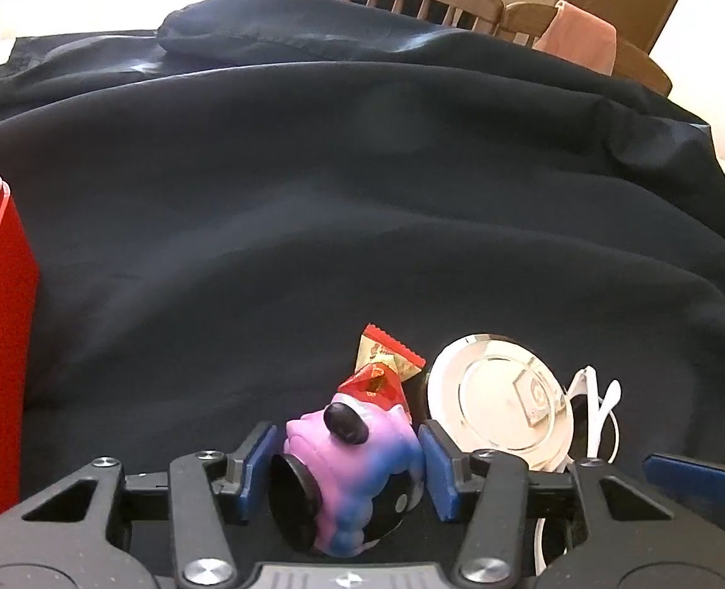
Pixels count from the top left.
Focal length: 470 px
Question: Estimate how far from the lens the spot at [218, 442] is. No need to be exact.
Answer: approximately 7 in

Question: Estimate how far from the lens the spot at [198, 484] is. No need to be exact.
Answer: approximately 3 in

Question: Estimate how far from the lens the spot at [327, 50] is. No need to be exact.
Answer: approximately 14 in

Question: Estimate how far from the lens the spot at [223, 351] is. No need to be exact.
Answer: approximately 8 in

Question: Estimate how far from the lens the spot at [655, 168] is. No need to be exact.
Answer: approximately 15 in

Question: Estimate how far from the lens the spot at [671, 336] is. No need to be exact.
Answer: approximately 11 in

